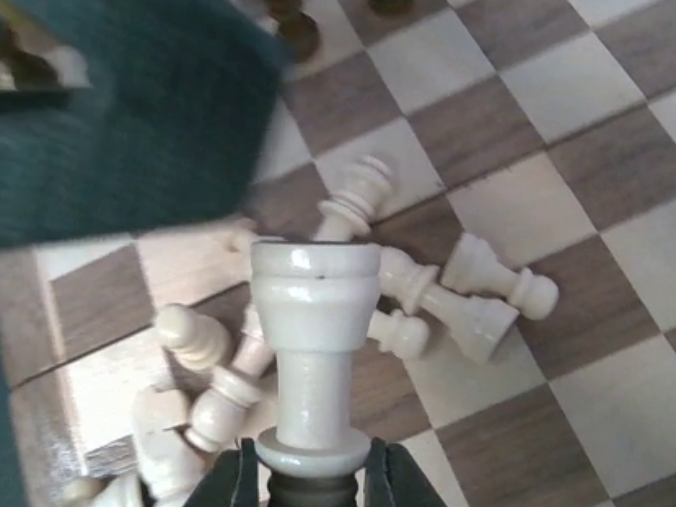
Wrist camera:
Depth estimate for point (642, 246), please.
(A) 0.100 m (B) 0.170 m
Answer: B
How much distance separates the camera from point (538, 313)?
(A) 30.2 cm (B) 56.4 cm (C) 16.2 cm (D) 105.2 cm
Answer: C
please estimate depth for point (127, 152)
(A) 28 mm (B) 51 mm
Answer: B
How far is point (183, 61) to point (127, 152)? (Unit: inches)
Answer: 0.3 in.
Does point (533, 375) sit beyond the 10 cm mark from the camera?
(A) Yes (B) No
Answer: A
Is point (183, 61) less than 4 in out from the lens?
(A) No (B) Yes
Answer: B
